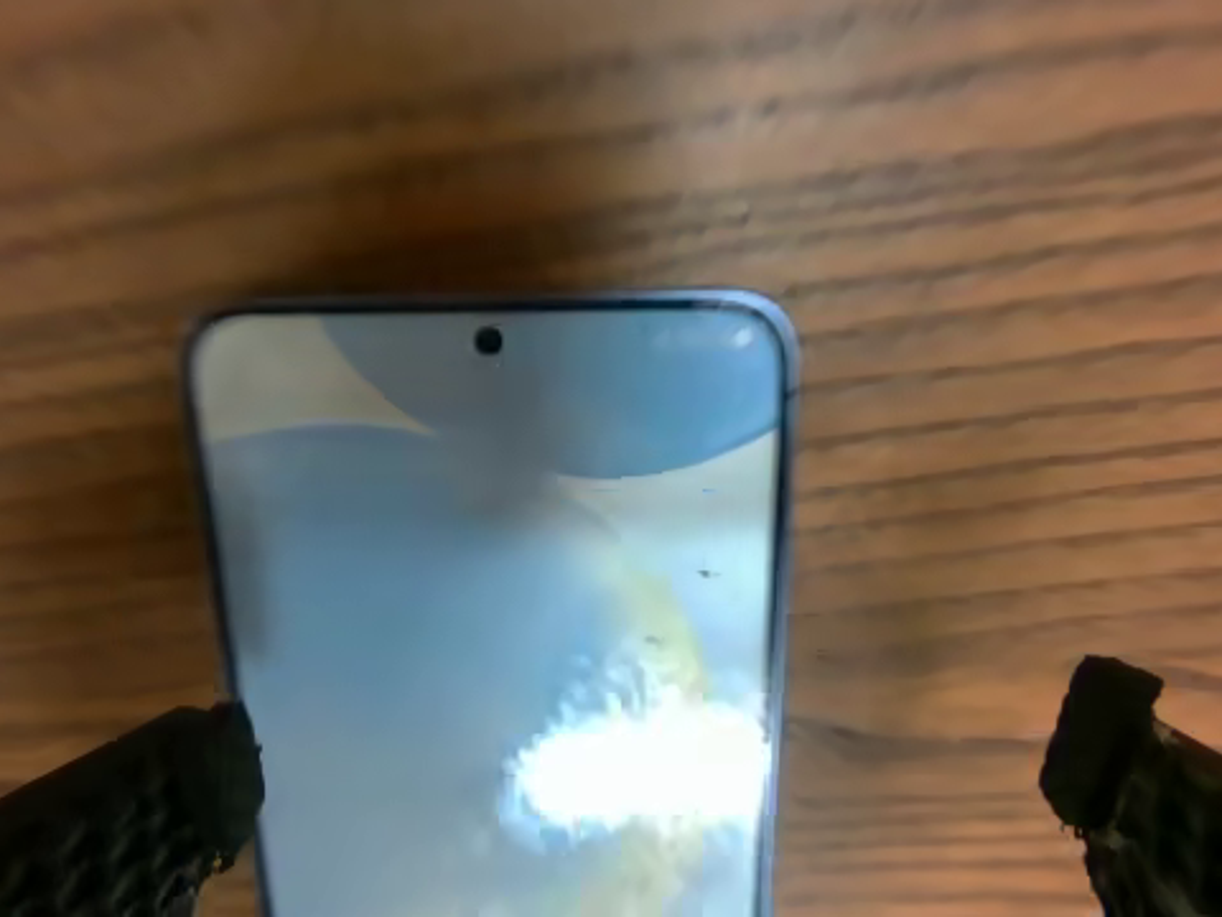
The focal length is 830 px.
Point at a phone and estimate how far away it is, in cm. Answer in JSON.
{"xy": [495, 467], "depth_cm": 10.1}
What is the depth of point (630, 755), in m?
0.112
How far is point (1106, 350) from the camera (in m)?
0.114
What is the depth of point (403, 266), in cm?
10.5
